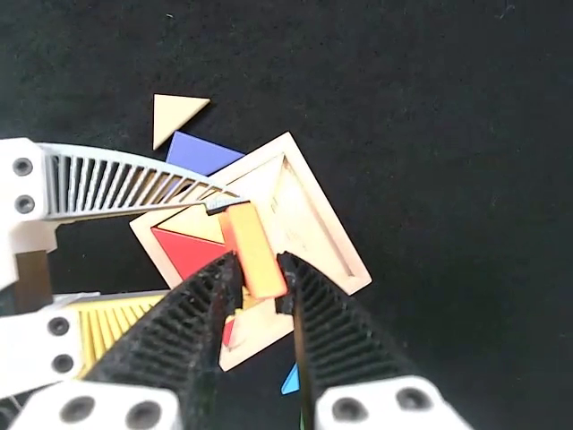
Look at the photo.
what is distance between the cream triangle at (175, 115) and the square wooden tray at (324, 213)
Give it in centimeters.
12.5 centimeters.

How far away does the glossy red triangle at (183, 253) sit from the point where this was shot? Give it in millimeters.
275 millimeters.

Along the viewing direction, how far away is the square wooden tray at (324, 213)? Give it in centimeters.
29.5 centimeters.

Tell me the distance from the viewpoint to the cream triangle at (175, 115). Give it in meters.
0.276 meters.

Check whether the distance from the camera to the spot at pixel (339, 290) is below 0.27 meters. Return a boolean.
True

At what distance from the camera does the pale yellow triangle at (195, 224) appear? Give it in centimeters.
27.7 centimeters.

